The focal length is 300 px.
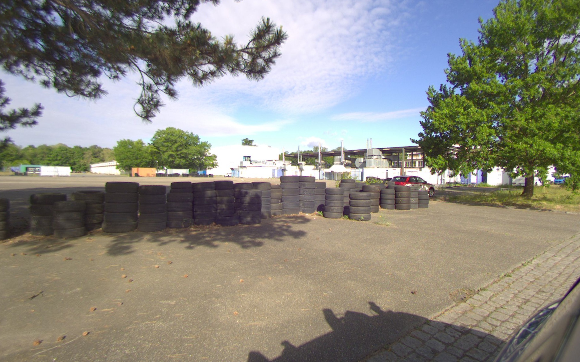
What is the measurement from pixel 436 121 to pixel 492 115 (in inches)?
199

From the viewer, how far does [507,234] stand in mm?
7475

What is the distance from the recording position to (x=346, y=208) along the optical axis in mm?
10693

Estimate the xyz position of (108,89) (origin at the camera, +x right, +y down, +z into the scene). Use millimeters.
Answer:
(-2387, -1163, 3934)

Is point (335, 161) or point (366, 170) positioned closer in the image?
point (366, 170)

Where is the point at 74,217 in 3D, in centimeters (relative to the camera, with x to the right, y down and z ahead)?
(-462, 76, 644)

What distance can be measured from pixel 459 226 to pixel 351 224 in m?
2.97

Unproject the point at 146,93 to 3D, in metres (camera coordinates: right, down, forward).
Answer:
(-2.08, -1.23, 4.35)

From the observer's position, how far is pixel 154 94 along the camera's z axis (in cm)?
438

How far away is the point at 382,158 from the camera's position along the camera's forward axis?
63.5 metres

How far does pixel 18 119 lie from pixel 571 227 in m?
15.9

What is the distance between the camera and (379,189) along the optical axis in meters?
13.9

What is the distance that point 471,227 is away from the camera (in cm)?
824

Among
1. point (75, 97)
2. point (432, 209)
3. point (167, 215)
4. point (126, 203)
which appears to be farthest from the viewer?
point (432, 209)

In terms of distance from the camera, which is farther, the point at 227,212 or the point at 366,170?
the point at 366,170

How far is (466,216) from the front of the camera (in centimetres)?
1107

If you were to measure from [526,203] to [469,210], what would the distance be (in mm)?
4923

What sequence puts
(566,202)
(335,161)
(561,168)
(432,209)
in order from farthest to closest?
(335,161), (566,202), (561,168), (432,209)

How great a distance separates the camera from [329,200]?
972 centimetres

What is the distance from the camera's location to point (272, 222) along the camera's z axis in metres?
8.65

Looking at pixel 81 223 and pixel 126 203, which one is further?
pixel 126 203

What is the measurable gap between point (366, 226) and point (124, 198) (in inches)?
238

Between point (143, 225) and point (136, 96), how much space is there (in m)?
4.00
